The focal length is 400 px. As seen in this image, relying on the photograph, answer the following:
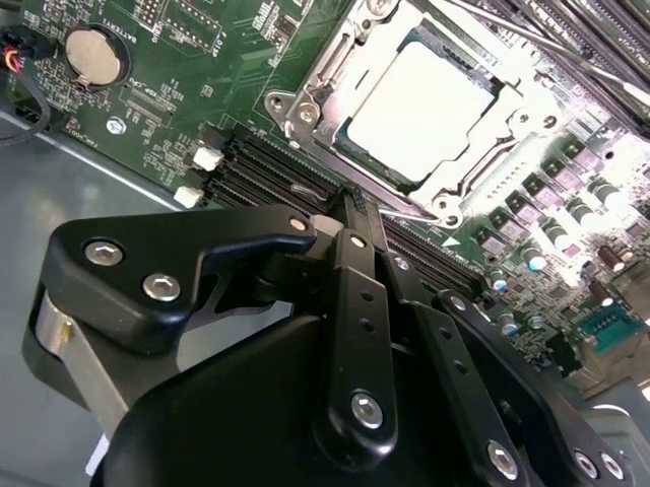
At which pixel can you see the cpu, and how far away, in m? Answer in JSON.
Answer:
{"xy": [416, 108], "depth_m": 0.153}

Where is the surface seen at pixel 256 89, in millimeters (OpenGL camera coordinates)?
(-27, 60, -161)

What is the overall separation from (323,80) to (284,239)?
0.076 m

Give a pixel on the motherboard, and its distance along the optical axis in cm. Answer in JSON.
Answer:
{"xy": [203, 61], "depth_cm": 15.6}

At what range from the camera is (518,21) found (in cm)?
14.1

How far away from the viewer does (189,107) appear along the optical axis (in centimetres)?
16.6

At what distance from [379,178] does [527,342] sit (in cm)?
13.8

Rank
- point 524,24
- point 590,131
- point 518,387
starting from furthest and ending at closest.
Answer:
point 590,131 → point 524,24 → point 518,387

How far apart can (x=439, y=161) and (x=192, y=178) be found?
0.334ft

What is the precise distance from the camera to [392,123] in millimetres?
157

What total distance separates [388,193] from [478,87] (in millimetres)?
56

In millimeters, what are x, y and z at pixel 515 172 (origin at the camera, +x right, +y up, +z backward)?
(83, 29, -174)

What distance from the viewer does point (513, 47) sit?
146 mm

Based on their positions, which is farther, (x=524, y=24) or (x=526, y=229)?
(x=526, y=229)

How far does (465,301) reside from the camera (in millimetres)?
126

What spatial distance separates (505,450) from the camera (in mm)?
69

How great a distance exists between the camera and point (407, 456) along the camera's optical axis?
2.70 inches

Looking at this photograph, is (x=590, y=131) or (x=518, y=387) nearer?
(x=518, y=387)

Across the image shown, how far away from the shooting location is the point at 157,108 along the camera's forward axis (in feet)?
0.547
